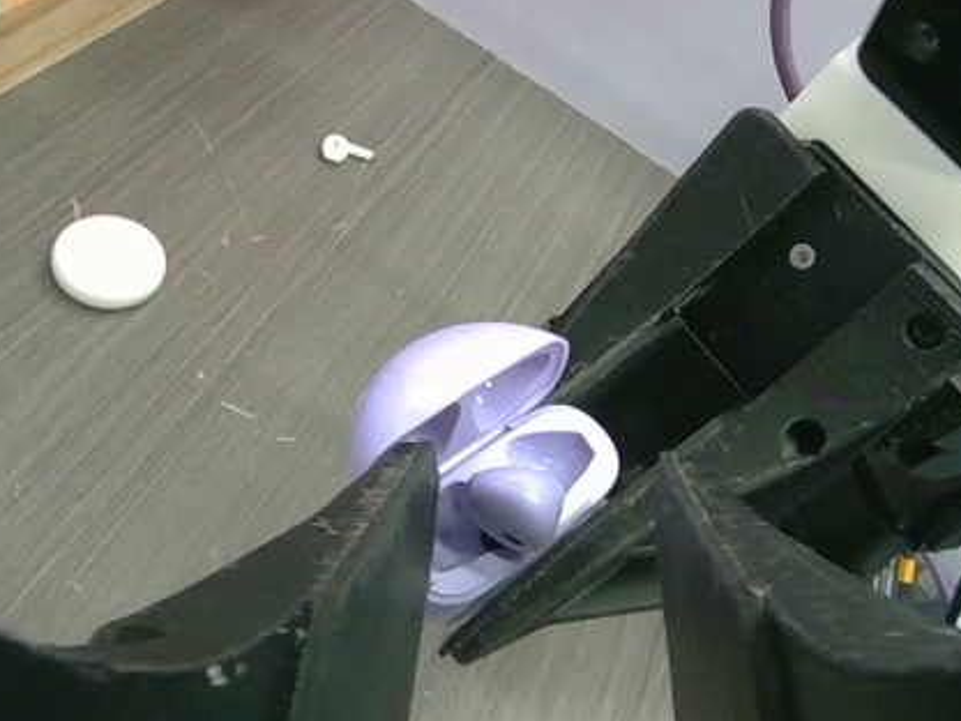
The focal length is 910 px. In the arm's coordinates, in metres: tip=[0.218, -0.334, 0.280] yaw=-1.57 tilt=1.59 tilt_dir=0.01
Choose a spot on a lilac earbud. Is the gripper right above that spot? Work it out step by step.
Lilac earbud: pixel (515, 503)
Where the gripper would land: (523, 487)
Gap right in the image ~ -0.001 m
Gap up in the image ~ -0.003 m
Image right, in the arm's axes = (cos(yaw), sin(yaw)) = (cos(-1.57), sin(-1.57)) = (0.001, -1.000)
Image up, in the arm's axes = (-sin(yaw), cos(yaw)) = (1.000, 0.001)
Move = gap right * image right + gap up * image up = -0.001 * (0.001, -1.000) + (-0.003) * (1.000, 0.001) = (-0.003, 0.001) m
New position = tip + move = (0.218, -0.334) + (-0.003, 0.001) = (0.215, -0.333) m
Length of the move = sqrt((-0.003)**2 + 0.001**2) = 0.003 m
Lined up (within 0.02 m)? 0.003 < 0.02, so yes
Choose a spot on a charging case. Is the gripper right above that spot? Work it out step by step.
Charging case: pixel (464, 392)
Where the gripper would land: (523, 487)
Gap right in the image ~ -0.015 m
Gap up in the image ~ 0.006 m
Image right, in the arm's axes = (cos(yaw), sin(yaw)) = (cos(-1.57), sin(-1.57)) = (0.001, -1.000)
Image up, in the arm's axes = (-sin(yaw), cos(yaw)) = (1.000, 0.001)
Move = gap right * image right + gap up * image up = -0.015 * (0.001, -1.000) + 0.006 * (1.000, 0.001) = (0.006, 0.015) m
New position = tip + move = (0.218, -0.334) + (0.006, 0.015) = (0.224, -0.319) m
Length of the move = sqrt(0.006**2 + 0.015**2) = 0.016 m
Lined up (within 0.02 m)? 0.016 < 0.02, so yes
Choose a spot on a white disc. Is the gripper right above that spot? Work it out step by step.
White disc: pixel (104, 256)
Where the gripper would land: (523, 487)
Gap right in the image ~ -0.126 m
Gap up in the image ~ 0.228 m
Image right, in the arm's axes = (cos(yaw), sin(yaw)) = (cos(-1.57), sin(-1.57)) = (0.001, -1.000)
Image up, in the arm's axes = (-sin(yaw), cos(yaw)) = (1.000, 0.001)
Move = gap right * image right + gap up * image up = -0.126 * (0.001, -1.000) + 0.228 * (1.000, 0.001) = (0.228, 0.126) m
New position = tip + move = (0.218, -0.334) + (0.228, 0.126) = (0.446, -0.208) m
Length of the move = sqrt(0.228**2 + 0.126**2) = 0.260 m
Lined up (within 0.02 m)? 0.260 >= 0.02, so no
